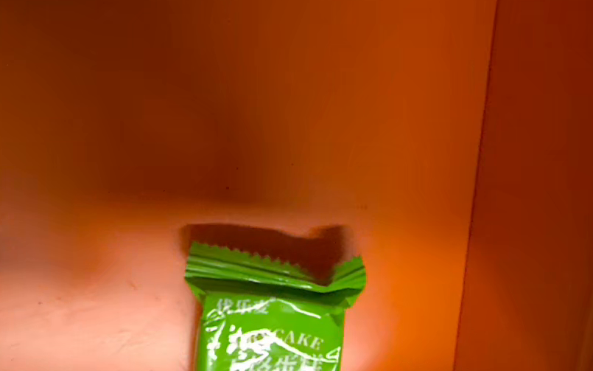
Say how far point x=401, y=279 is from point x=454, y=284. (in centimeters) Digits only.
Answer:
2.0
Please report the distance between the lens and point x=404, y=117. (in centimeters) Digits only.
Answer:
15.5
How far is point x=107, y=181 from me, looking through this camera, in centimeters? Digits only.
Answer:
13.4
